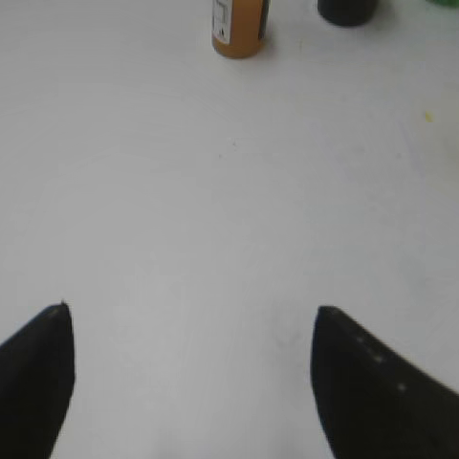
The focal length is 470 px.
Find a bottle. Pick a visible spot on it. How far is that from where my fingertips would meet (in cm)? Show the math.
Where the fingertips would meet: pixel (192, 342), depth ≈ 12.0 cm
Bottle: pixel (239, 19), depth ≈ 40.6 cm
Forward = object depth − fingertip depth = 40.6 − 12.0 = 28.6 cm
Right of the fingertips ≈ 4.6 cm
Down from the fingertips ≈ -20.2 cm
Straight-line distance = √(forward² + right² + down²) = √(28.6² + 4.6² + (-20.2)²) = 35.3 cm
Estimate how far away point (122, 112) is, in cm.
41.2
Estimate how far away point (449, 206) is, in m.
0.355
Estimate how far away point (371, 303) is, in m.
0.318
